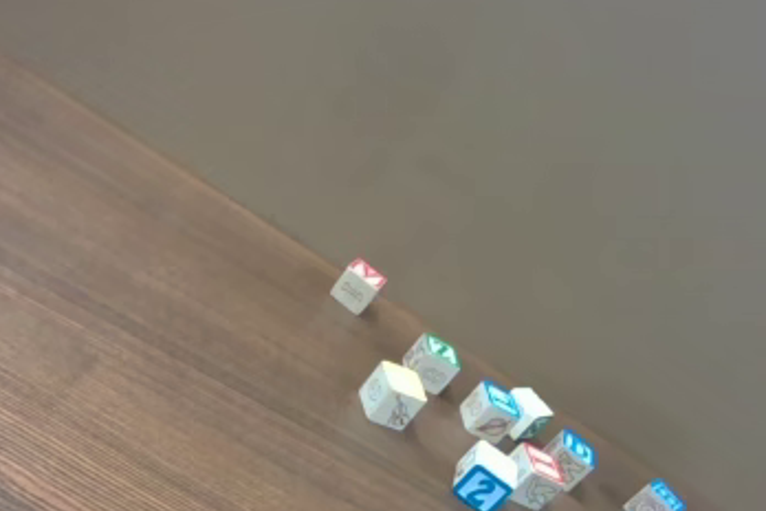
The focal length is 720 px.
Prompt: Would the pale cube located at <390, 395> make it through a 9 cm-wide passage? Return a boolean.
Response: true

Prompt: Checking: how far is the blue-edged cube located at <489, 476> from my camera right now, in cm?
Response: I'd say 45.0 cm.

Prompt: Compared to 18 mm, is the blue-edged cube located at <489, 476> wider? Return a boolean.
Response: true

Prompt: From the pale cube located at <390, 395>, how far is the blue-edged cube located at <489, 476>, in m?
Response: That's roughly 0.080 m.

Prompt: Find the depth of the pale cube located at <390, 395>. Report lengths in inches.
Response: It's 18.3 in away.

